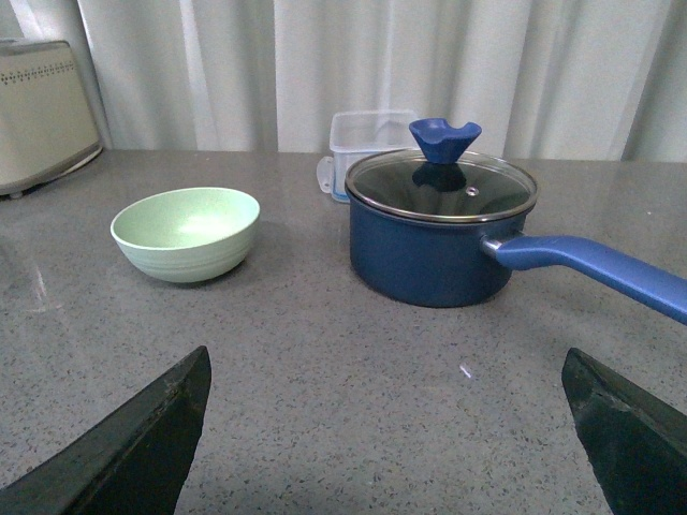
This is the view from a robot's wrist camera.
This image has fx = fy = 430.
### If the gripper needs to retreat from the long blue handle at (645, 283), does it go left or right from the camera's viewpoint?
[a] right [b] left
[b] left

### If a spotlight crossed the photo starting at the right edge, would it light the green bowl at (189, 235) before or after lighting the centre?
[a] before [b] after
[b] after

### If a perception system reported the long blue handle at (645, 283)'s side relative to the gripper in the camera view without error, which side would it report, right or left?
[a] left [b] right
[b] right

